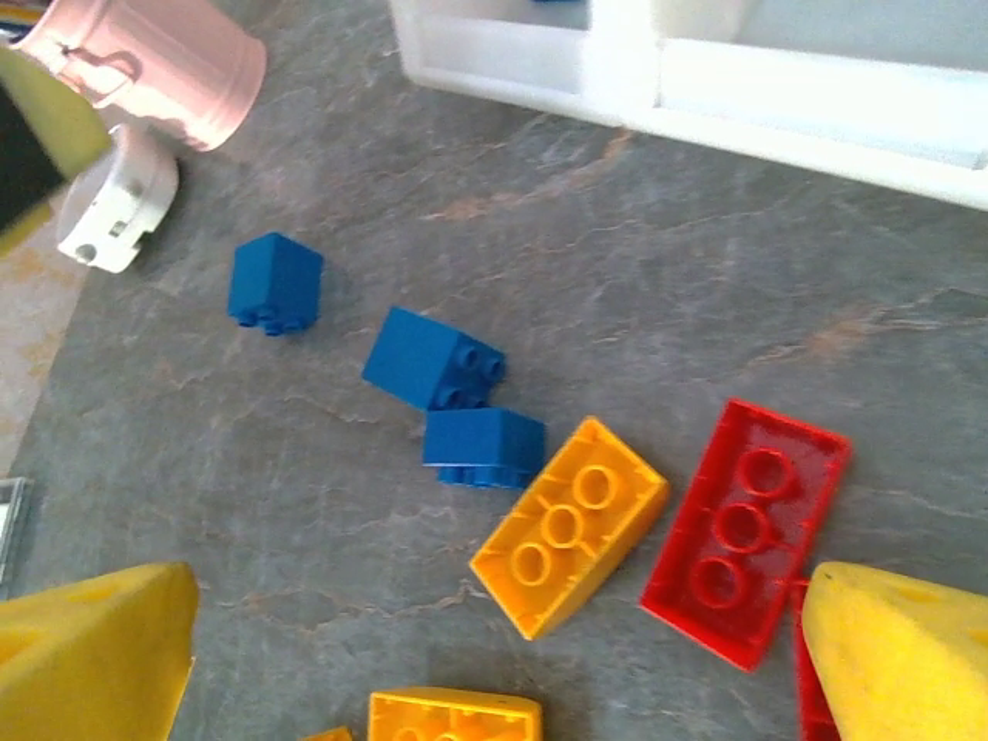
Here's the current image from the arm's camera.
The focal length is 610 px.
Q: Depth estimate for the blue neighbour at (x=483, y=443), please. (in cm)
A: 19.8 cm
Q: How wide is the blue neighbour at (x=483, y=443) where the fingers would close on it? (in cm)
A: 2.6 cm
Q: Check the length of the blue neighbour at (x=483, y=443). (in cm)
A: 4.3 cm
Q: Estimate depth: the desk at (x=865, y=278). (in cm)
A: 17.8 cm
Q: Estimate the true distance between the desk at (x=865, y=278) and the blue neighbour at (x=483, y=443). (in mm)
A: 127 mm
